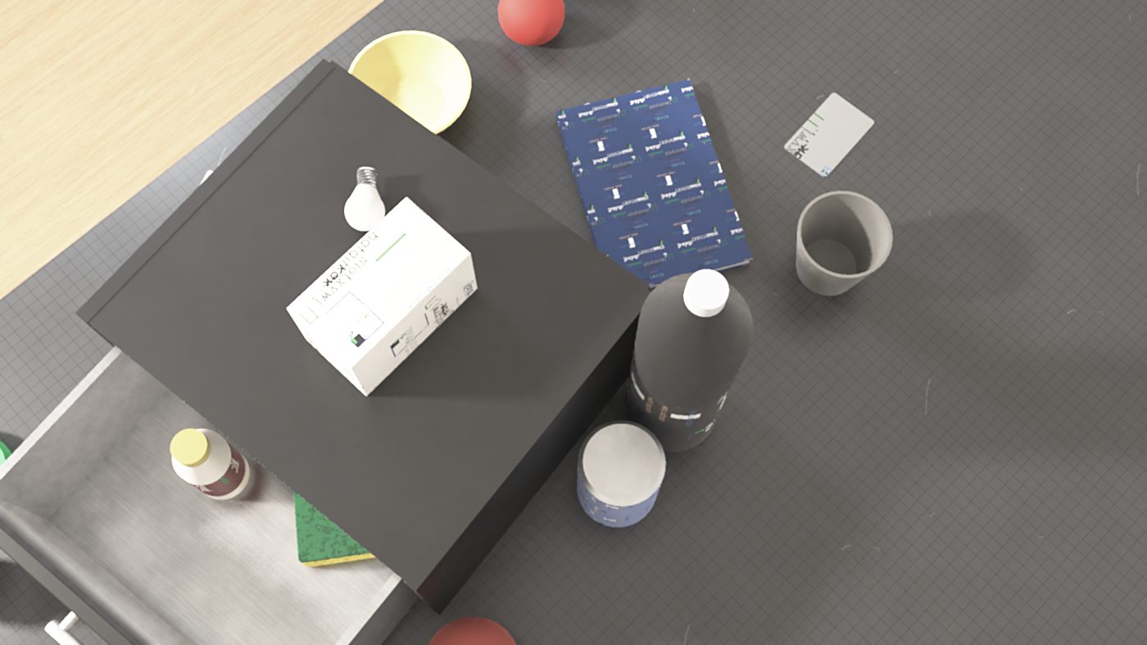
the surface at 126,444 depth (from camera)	111 centimeters
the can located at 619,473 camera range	101 centimeters
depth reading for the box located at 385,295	90 centimeters
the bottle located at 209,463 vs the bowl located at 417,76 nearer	the bottle
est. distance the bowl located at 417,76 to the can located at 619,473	50 centimeters
